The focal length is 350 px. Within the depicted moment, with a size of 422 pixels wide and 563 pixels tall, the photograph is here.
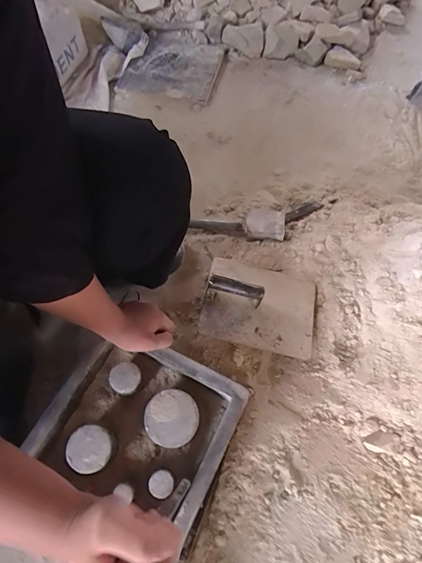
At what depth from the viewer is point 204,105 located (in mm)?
909

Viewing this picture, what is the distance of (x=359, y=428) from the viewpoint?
1.940 ft

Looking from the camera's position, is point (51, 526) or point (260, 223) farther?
point (260, 223)

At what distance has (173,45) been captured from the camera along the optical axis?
39.63 inches

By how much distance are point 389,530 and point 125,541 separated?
1.625 ft

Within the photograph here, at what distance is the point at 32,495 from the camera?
283mm

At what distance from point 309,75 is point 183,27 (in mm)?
399

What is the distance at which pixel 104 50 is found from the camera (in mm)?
985

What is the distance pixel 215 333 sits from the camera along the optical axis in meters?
0.62

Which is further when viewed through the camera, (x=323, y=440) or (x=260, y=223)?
(x=260, y=223)

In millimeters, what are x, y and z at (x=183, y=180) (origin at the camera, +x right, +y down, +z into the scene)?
(-29, -110, 379)

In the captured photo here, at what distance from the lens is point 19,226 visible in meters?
0.29

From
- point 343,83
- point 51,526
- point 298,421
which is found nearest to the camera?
point 51,526

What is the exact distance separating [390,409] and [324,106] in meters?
0.75

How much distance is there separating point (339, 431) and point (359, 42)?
3.403 ft

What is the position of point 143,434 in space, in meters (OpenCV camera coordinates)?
(-0.100, 0.226, 0.520)

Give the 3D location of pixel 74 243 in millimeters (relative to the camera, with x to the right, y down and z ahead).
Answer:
(-125, -35, 321)

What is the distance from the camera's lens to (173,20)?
1049 mm

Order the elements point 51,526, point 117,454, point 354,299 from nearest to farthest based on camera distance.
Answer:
point 51,526
point 117,454
point 354,299

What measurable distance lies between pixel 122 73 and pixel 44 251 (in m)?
0.85

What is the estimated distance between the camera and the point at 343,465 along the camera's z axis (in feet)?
1.90

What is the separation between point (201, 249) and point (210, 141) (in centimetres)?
31.6

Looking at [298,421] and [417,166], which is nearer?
[298,421]
